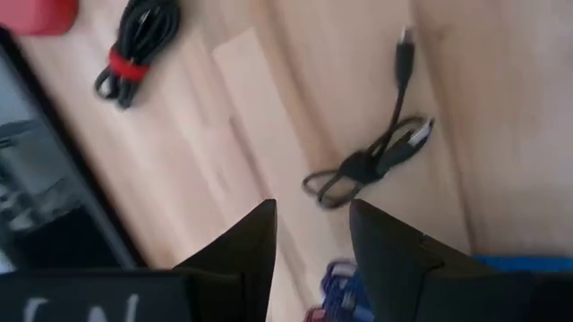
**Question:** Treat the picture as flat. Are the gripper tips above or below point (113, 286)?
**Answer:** above

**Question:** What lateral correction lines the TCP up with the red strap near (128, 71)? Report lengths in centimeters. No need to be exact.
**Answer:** left 14 centimeters

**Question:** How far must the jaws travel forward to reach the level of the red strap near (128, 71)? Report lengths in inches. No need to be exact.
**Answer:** 6 inches

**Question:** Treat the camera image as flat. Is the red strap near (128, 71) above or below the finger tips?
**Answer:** above

